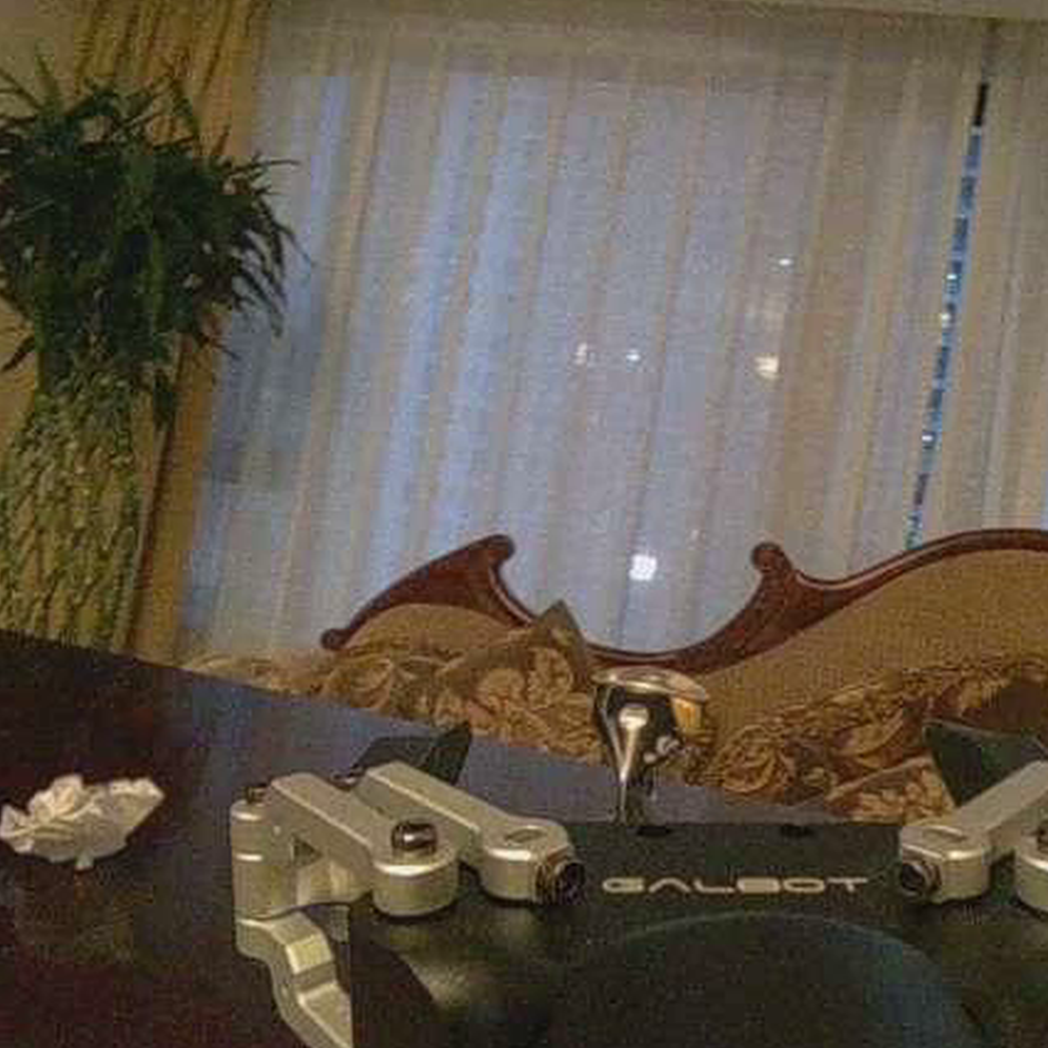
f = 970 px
Question: Width across the crumpled white scrap, please. [inches] Digits only.
Answer: 1.4

Question: What's the distance to the crumpled white scrap from the camera position, in inches? Digits only.
Answer: 14.2

Question: Longest visible extent of the crumpled white scrap, in inches? Digits only.
Answer: 2.0

